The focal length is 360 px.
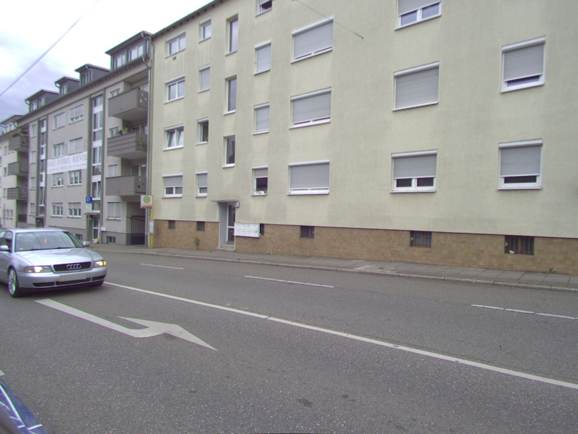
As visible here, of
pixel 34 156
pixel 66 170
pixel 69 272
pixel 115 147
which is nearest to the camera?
pixel 69 272

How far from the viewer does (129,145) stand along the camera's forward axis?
23.7 meters

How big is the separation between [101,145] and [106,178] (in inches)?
118

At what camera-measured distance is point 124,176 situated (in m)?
26.7

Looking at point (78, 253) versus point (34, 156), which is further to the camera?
point (34, 156)

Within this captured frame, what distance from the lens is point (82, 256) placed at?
8415mm

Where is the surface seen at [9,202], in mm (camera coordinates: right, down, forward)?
(-34130, -1743, 44445)

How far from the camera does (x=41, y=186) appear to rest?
3792 cm

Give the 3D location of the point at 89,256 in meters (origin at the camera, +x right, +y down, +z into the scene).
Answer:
(-4.73, 0.92, 8.64)

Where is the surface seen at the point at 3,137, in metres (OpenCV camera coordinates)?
(-35.85, -9.63, 45.59)

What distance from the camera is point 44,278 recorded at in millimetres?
7738

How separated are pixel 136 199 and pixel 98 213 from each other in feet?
19.3

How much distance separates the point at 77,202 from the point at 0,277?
2639 cm

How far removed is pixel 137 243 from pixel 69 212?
11.2 m

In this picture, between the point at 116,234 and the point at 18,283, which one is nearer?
the point at 18,283

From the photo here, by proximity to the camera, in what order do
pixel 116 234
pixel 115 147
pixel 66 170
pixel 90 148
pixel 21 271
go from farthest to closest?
pixel 66 170
pixel 90 148
pixel 116 234
pixel 115 147
pixel 21 271

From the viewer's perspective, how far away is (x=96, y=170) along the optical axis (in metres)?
30.1

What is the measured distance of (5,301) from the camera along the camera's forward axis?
7.00 m

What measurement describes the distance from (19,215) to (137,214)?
26114 mm

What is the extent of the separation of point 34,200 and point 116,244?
62.1ft

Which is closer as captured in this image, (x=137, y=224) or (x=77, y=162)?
(x=137, y=224)

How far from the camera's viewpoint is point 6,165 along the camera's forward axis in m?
45.8

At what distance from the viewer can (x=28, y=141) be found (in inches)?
1574
